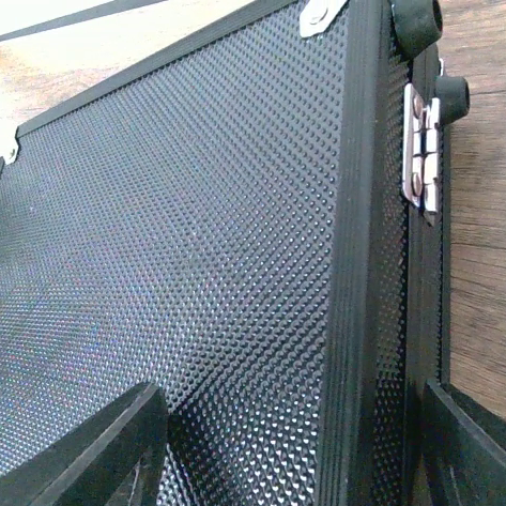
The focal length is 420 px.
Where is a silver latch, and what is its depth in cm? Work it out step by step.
Location: (420, 118)
Endpoints: (421, 97), (421, 210)
Span in the image = 210 - 97 = 113 px
Real span ~ 2.9 cm
Depth = focal length * real span / span in the image = 420 * 2.9 / 113 = 10.8 cm
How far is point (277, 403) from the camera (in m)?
0.083
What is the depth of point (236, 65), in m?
0.119
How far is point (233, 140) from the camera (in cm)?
11.2
